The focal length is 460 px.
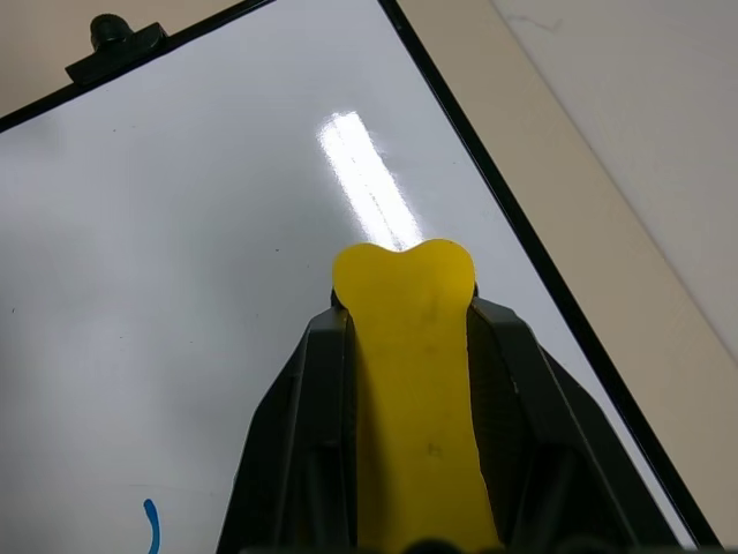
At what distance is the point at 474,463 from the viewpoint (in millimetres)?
85

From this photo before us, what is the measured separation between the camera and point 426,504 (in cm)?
8.4

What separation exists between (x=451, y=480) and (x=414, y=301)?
0.035 meters

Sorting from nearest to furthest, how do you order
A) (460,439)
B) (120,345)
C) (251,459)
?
(251,459)
(460,439)
(120,345)

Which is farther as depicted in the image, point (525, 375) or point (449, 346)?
point (449, 346)

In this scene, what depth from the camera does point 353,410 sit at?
0.251ft

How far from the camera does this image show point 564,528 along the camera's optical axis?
6.2cm

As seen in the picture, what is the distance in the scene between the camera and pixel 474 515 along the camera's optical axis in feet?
0.271

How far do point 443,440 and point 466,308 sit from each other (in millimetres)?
26

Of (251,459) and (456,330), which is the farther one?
(456,330)

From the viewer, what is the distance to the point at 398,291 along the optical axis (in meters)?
0.094

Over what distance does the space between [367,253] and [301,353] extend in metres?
0.028

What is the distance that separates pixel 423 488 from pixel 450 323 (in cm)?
3.2

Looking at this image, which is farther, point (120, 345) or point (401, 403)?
point (120, 345)

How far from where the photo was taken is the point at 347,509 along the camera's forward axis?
0.064 m

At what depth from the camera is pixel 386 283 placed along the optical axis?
0.095m

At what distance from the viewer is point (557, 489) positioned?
62mm

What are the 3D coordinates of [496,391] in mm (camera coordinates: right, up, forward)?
(22, -19, 74)

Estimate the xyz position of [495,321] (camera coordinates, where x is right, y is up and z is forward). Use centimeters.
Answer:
(2.4, -0.8, 8.2)

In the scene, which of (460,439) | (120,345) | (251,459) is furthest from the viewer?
(120,345)

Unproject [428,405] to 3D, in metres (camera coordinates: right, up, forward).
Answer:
(0.013, -0.025, 0.088)

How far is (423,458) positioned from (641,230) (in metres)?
0.146
